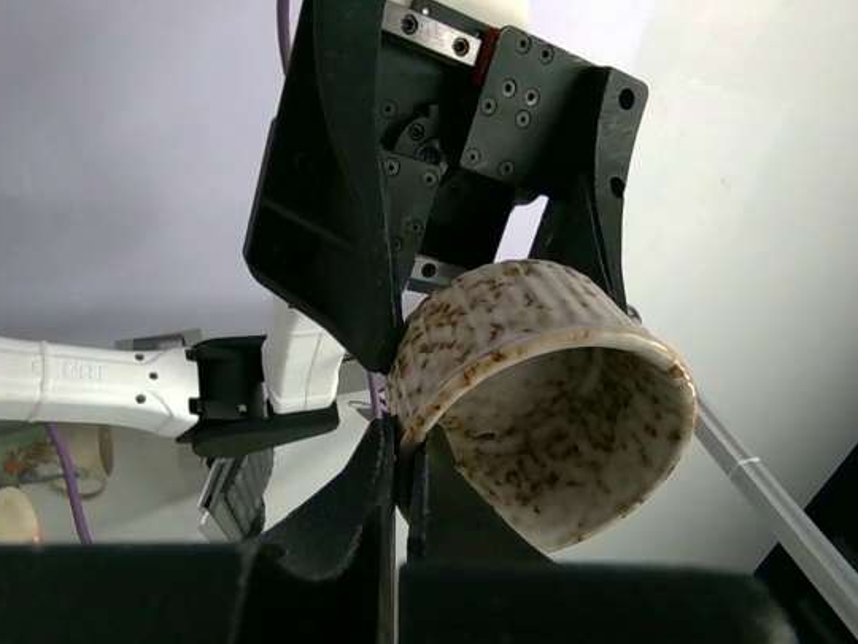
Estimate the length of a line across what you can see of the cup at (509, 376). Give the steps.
Real size ≈ 7.5 cm
Endpoints: (415, 311), (661, 481)
Size in pixels = sqrt((661 - 415)^2 + (481 - 311)^2) = 299 px
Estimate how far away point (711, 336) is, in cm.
121.0
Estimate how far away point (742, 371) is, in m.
1.31
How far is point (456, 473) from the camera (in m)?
0.11
